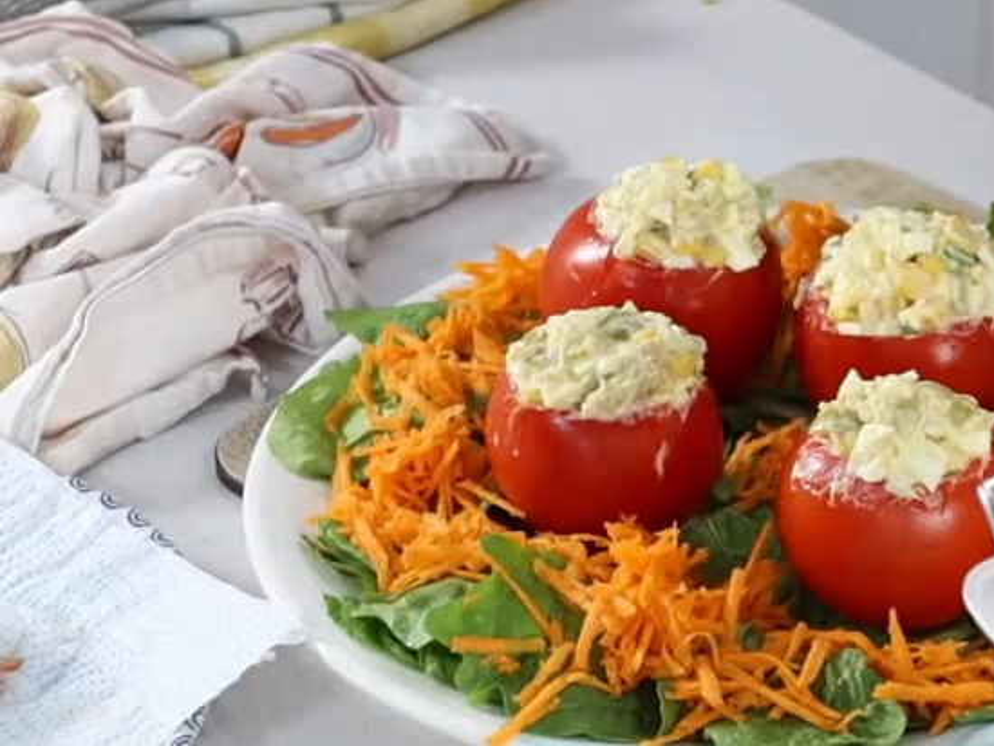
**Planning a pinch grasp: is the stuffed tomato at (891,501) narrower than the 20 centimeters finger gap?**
yes

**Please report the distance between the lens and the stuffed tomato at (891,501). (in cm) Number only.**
112

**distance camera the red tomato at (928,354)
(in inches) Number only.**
47

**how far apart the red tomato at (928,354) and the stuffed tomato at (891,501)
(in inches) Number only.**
3

